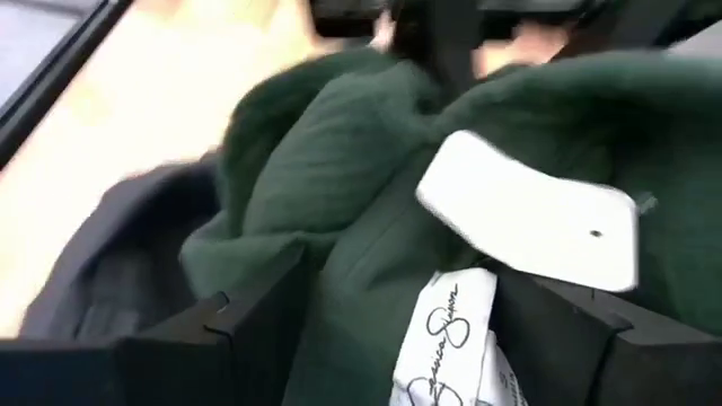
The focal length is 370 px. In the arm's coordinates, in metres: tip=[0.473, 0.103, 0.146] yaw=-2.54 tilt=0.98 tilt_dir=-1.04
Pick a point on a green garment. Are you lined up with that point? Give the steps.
Green garment: pixel (361, 305)
Spot straight below the gripper: (395, 264)
Error right in the picture ~ -0.011 m
Error up in the picture ~ -0.016 m
Picture right, in the arm's axes = (cos(yaw), sin(yaw)) = (cos(-2.54), sin(-2.54)) = (-0.824, -0.566)
Picture up, in the arm's axes = (-sin(yaw), cos(yaw)) = (0.566, -0.824)
Move = error right * picture right + error up * picture up = -0.011 * (-0.824, -0.566) + (-0.016) * (0.566, -0.824) = (0.000, 0.019) m
Target = tip + move = (0.473, 0.103) + (0.000, 0.019) = (0.473, 0.122) m
Length of the move = sqrt(0.000**2 + 0.019**2) = 0.019 m
Lined up (within 0.02 m)? 0.019 < 0.02, so yes
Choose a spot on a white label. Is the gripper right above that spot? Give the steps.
White label: pixel (529, 221)
Spot straight below the gripper: (395, 264)
Error right in the picture ~ 0.028 m
Error up in the picture ~ -0.001 m
Picture right, in the arm's axes = (cos(yaw), sin(yaw)) = (cos(-2.54), sin(-2.54)) = (-0.824, -0.566)
Picture up, in the arm's axes = (-sin(yaw), cos(yaw)) = (0.566, -0.824)
Move = error right * picture right + error up * picture up = 0.028 * (-0.824, -0.566) + (-0.001) * (0.566, -0.824) = (-0.024, -0.015) m
Target = tip + move = (0.473, 0.103) + (-0.024, -0.015) = (0.449, 0.088) m
Length of the move = sqrt((-0.024)**2 + (-0.015)**2) = 0.028 m
Lined up (within 0.02 m)? 0.028 >= 0.02, so no
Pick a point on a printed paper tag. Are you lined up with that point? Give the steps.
Printed paper tag: pixel (446, 338)
Spot straight below the gripper: (395, 264)
Error right in the picture ~ 0.008 m
Error up in the picture ~ -0.025 m
Picture right, in the arm's axes = (cos(yaw), sin(yaw)) = (cos(-2.54), sin(-2.54)) = (-0.824, -0.566)
Picture up, in the arm's axes = (-sin(yaw), cos(yaw)) = (0.566, -0.824)
Move = error right * picture right + error up * picture up = 0.008 * (-0.824, -0.566) + (-0.025) * (0.566, -0.824) = (-0.021, 0.016) m
Target = tip + move = (0.473, 0.103) + (-0.021, 0.016) = (0.452, 0.119) m
Length of the move = sqrt((-0.021)**2 + 0.016**2) = 0.026 m
Lined up (within 0.02 m)? 0.026 >= 0.02, so no
